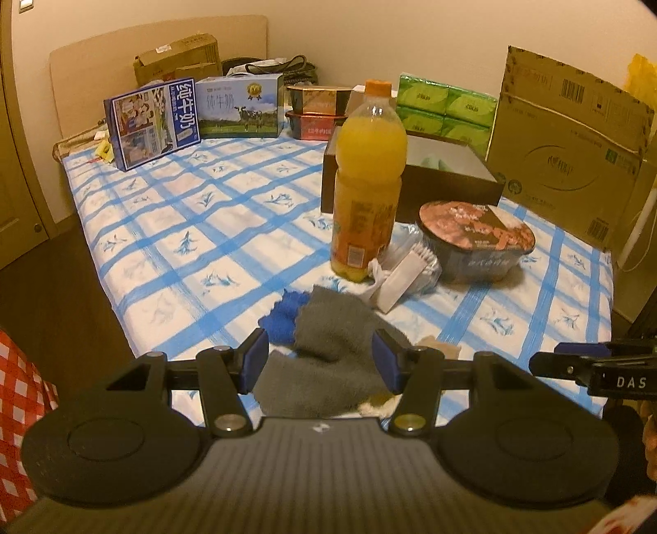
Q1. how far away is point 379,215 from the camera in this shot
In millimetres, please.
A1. The camera is 372 millimetres from point 379,215.

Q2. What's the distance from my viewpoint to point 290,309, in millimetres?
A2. Around 342 millimetres.

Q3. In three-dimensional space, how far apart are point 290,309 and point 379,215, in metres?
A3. Roughly 0.156 metres in a straight line.

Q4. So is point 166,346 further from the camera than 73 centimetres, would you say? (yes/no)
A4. No

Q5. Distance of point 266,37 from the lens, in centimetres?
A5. Looks like 158.2 centimetres.

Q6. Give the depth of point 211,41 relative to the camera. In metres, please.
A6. That's 1.193 metres.

